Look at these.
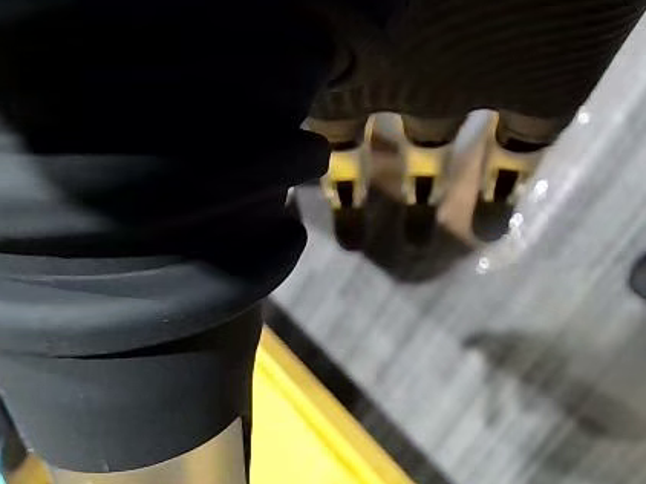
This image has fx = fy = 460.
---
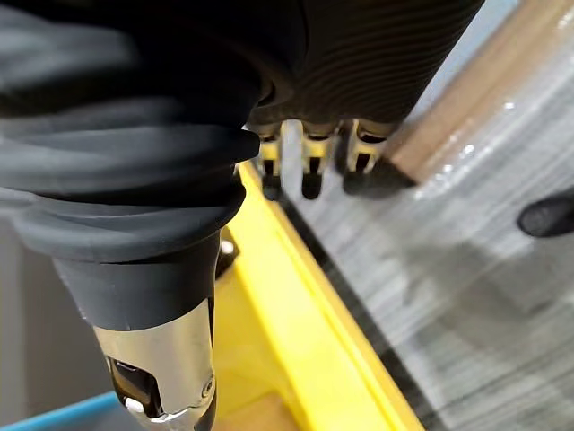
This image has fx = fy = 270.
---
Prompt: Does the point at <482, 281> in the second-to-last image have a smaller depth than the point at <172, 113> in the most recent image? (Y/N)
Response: N.

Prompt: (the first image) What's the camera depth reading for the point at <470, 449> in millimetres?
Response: 533 millimeters.

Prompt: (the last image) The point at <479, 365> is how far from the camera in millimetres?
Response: 471 millimeters.

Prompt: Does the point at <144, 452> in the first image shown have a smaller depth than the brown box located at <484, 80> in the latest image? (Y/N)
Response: Y.

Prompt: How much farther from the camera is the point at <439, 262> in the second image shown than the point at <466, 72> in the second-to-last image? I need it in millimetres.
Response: 423 millimeters.

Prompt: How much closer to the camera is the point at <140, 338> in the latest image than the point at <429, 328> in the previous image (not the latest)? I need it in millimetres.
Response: 512 millimeters.

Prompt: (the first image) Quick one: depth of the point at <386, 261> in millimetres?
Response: 614 millimeters.

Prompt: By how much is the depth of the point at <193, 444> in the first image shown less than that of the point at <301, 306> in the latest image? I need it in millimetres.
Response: 396 millimeters.

